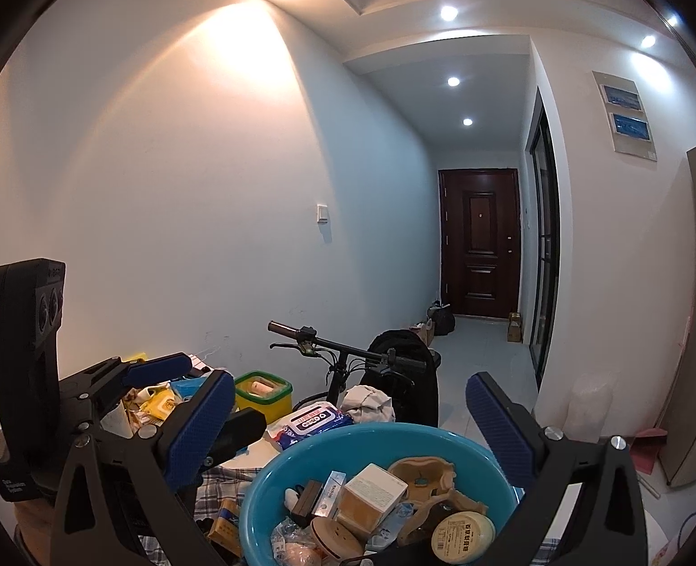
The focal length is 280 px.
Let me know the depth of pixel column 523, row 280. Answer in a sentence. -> The depth of pixel column 523, row 280 is 310.8 cm.
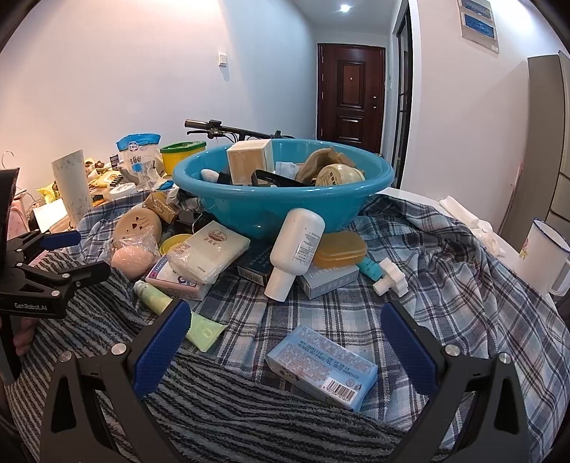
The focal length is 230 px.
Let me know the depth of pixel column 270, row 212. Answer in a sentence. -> The depth of pixel column 270, row 212 is 23.7 cm.
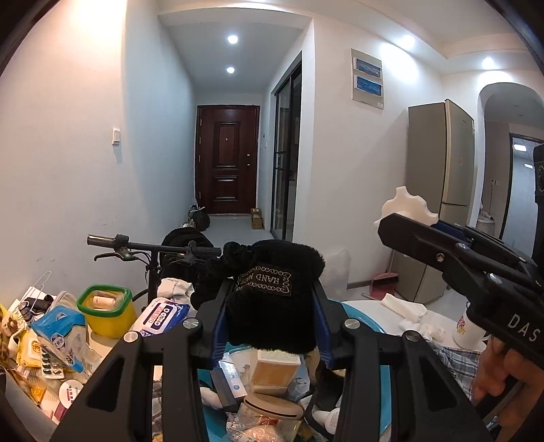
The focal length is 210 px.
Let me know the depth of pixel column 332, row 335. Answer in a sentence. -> The depth of pixel column 332, row 335 is 7.3 cm.
